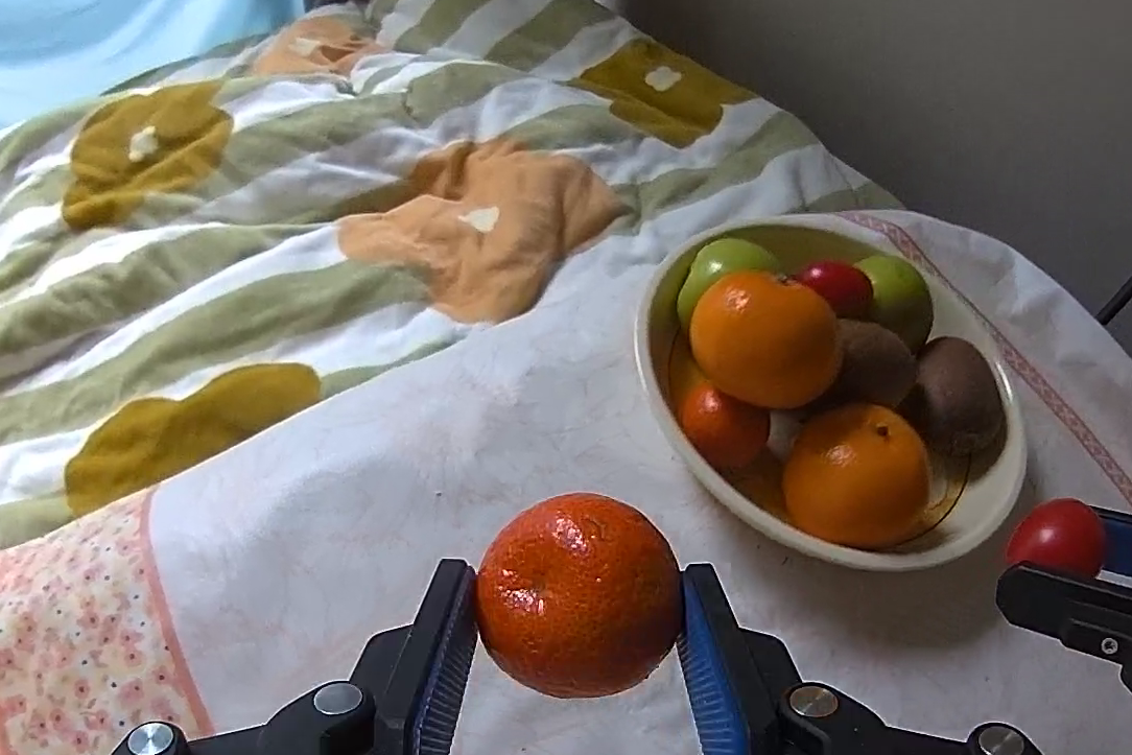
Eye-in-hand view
The breadth of the tangerine near (578, 586) is about 4 cm.
Of the tangerine near (578, 586) and the small red tomato near (1059, 534), the lower depth value goes to the tangerine.
A string stretched from the small red tomato near (1059, 534) to the tangerine near (578, 586) would measure 13 cm.
